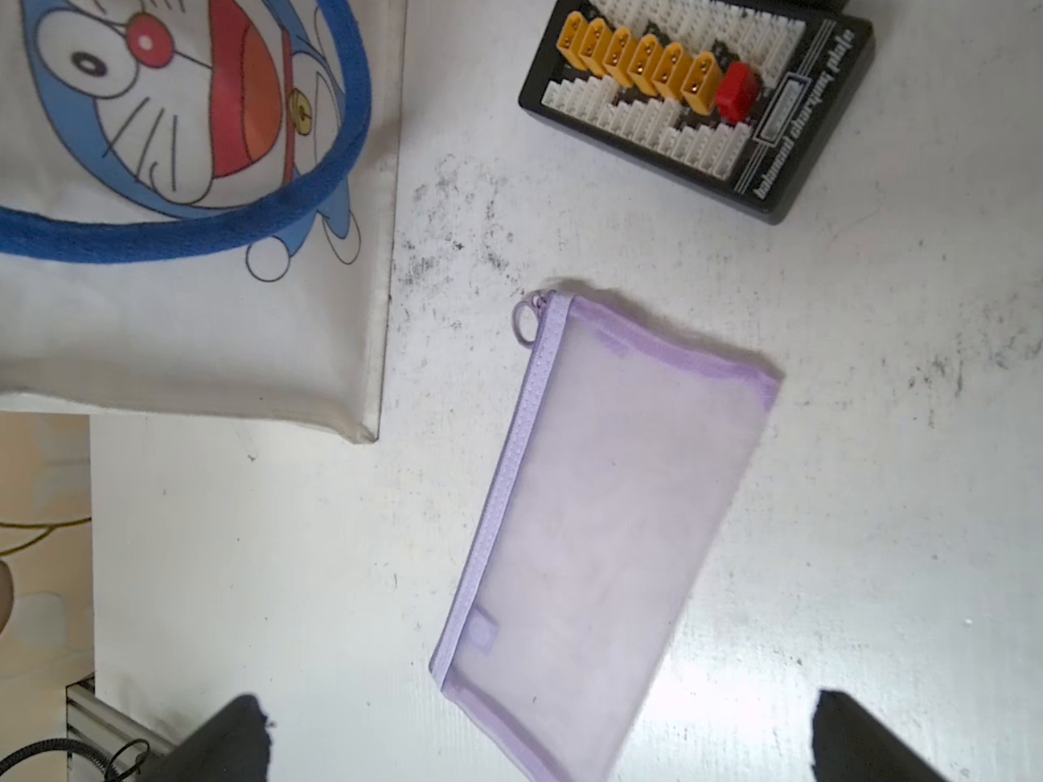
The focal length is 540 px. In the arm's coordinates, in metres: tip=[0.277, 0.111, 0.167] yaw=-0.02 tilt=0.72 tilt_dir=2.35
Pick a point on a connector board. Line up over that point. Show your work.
Connector board: at (696, 89)
Where the gripper would land: (736, 554)
Error right in the image ≈ -0.011 m
Error up in the image ≈ 0.180 m
Image right, in the arm's axes = (cos(yaw), sin(yaw)) = (cos(-0.02), sin(-0.02)) = (1.000, -0.020)
Image up, in the arm's axes = (-sin(yaw), cos(yaw)) = (0.020, 1.000)
Move = error right · image right + error up · image up = -0.011 · (1.000, -0.020) + 0.180 · (0.020, 1.000) = (-0.007, 0.180) m
New position = tip + move = (0.277, 0.111) + (-0.007, 0.180) = (0.270, 0.291) m
Length of the move = √((-0.007)² + 0.180²) = 0.180 m
Lined up to begin with (within 0.02 m)? 0.180 ≥ 0.02, so no
